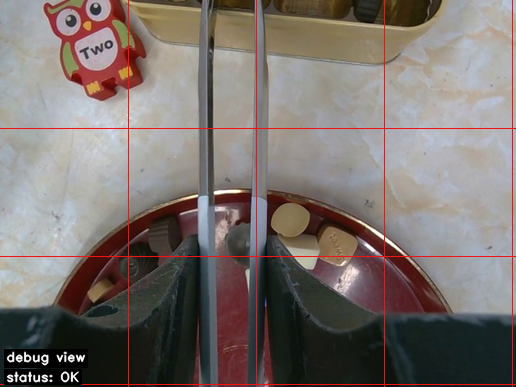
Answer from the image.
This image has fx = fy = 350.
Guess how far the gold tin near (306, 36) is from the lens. about 20.6 centimetres
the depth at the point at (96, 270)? about 24.8 centimetres
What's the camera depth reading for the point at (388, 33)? about 18.8 centimetres
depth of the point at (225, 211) about 24.4 centimetres
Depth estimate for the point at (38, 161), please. about 25.7 centimetres
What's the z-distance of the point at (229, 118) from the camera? about 24.8 centimetres
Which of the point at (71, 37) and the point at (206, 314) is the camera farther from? the point at (71, 37)
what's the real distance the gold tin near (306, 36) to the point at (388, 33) about 4.6 centimetres
